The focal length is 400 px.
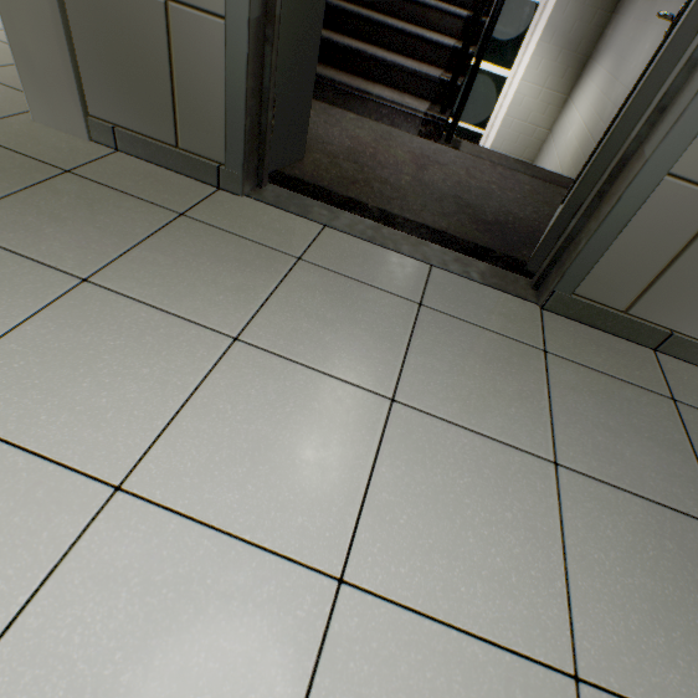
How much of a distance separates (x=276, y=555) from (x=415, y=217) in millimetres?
1691

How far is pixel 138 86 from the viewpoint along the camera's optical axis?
5.26 feet

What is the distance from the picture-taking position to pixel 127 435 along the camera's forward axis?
921 millimetres

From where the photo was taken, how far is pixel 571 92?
592 cm

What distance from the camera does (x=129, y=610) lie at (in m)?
0.71

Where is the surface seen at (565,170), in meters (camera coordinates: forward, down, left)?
(4.79, -2.17, -2.64)

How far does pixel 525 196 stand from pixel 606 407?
1.75m

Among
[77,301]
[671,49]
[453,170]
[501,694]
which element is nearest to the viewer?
[501,694]

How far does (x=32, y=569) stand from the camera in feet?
2.35

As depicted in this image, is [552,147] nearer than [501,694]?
No

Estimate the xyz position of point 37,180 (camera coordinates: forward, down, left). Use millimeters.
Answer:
(1517, -638, 1176)

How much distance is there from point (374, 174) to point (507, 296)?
111cm

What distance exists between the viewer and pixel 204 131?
164 centimetres

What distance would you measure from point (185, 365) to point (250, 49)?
3.77 ft

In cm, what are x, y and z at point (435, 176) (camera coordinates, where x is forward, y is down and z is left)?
(247, -107, -54)

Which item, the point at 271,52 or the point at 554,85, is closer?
the point at 271,52

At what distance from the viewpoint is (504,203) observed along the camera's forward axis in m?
2.43

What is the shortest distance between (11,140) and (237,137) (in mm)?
957

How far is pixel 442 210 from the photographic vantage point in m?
2.15

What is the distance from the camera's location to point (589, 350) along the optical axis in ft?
5.11

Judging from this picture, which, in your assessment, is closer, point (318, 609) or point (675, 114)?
point (318, 609)

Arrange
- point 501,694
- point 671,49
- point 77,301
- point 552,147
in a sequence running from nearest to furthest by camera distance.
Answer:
point 501,694 < point 77,301 < point 671,49 < point 552,147

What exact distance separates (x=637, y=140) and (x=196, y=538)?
1767 millimetres
